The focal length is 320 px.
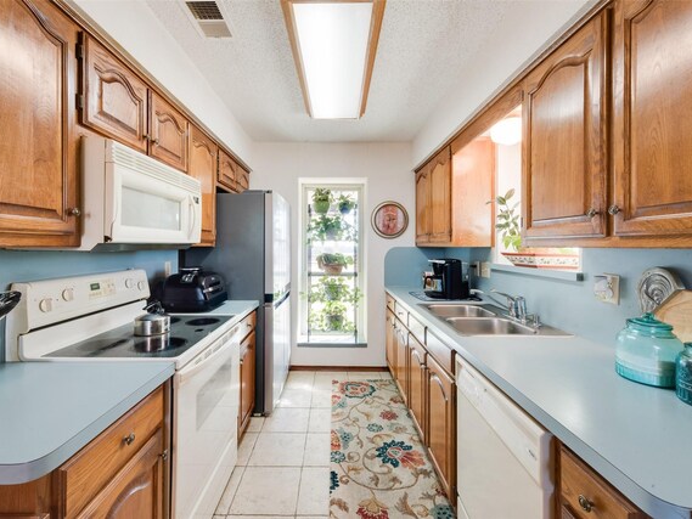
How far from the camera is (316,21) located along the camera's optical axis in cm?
140

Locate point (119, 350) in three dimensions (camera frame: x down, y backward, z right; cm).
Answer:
(37, -126, -92)

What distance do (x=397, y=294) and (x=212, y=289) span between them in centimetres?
153

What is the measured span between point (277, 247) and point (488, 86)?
1.75m

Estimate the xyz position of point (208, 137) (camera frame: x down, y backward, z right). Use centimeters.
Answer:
(-88, -228, -101)

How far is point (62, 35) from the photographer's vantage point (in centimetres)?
104

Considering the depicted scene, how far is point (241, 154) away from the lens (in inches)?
115

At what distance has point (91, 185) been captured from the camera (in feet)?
3.70

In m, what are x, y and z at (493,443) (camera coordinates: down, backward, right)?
(0.64, -1.14, 0.51)

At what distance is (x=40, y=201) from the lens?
3.19 ft

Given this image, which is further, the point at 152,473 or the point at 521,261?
the point at 521,261

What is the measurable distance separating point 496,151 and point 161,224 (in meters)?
2.34

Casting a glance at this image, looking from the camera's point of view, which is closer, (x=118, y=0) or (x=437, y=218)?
(x=118, y=0)

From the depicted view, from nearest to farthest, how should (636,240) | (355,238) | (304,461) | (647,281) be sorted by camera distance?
(636,240)
(647,281)
(304,461)
(355,238)

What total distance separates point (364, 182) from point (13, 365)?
9.77 ft

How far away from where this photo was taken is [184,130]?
190 centimetres

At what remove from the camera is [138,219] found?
1311 mm

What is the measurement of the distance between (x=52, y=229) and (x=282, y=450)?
1.78m

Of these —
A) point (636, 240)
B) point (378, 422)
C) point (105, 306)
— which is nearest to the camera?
point (636, 240)

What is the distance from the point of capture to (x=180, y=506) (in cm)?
120

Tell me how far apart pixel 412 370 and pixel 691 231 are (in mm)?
1696

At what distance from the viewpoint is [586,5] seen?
108cm
